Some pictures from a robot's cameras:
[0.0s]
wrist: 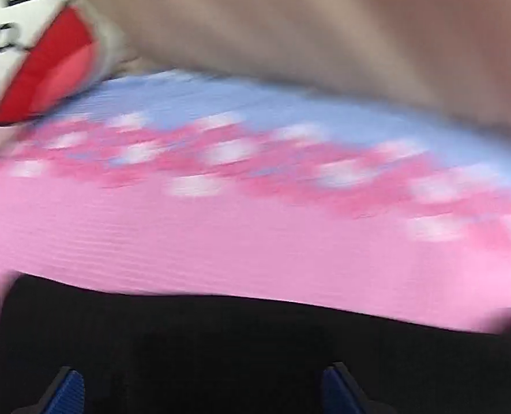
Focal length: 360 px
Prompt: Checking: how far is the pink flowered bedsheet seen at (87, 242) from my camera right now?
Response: approximately 232 mm

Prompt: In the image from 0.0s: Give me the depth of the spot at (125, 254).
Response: approximately 224 mm

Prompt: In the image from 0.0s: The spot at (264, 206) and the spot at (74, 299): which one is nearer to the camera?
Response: the spot at (74, 299)

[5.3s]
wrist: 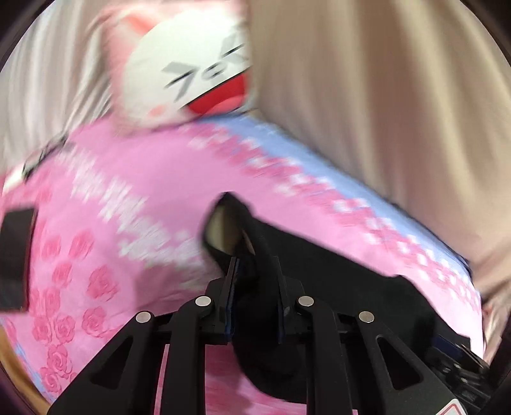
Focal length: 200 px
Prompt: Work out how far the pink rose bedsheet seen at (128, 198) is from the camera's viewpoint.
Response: approximately 213 mm

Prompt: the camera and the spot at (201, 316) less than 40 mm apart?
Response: no

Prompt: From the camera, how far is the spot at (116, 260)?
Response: approximately 157 mm

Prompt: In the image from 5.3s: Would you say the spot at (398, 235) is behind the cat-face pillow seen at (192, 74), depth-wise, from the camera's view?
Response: yes

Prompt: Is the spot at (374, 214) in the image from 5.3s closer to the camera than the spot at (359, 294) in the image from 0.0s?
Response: no

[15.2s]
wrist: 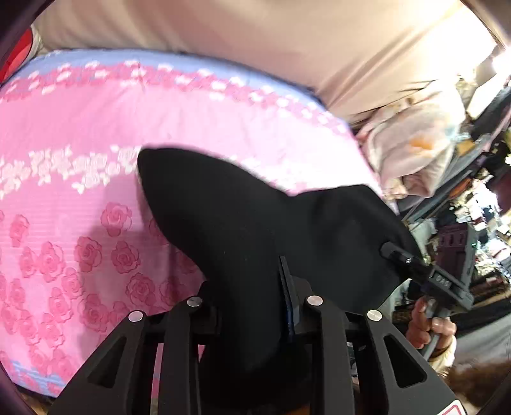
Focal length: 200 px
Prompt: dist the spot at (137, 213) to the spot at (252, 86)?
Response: approximately 437 mm

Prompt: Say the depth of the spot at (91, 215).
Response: approximately 142 mm

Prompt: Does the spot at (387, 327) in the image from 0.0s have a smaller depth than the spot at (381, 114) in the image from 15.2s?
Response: yes

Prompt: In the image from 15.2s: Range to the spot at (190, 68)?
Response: approximately 351 mm

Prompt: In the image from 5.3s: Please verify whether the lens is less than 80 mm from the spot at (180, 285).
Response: no

